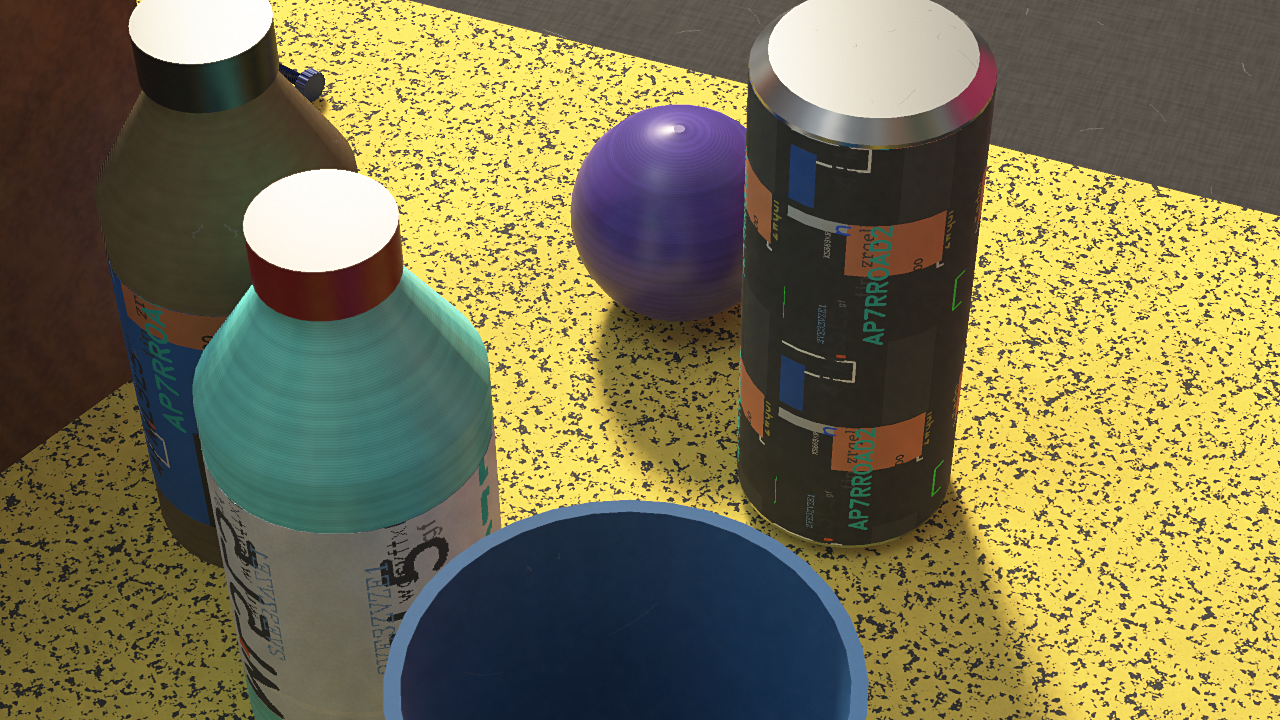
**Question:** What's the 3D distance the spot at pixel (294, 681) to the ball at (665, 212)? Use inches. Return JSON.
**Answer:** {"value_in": 6}

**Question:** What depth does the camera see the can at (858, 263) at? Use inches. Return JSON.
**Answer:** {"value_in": 21}

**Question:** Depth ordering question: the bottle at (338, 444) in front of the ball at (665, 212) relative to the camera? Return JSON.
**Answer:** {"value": true}

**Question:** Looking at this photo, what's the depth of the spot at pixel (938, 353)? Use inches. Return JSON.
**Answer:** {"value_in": 22}

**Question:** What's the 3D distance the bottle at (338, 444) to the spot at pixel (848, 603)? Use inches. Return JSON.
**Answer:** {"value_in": 6}

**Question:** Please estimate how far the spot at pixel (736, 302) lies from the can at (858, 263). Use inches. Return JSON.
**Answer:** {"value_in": 4}

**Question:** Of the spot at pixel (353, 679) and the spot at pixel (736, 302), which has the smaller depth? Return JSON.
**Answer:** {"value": "spot at pixel (353, 679)"}

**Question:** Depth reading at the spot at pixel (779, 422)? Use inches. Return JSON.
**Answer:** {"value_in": 23}

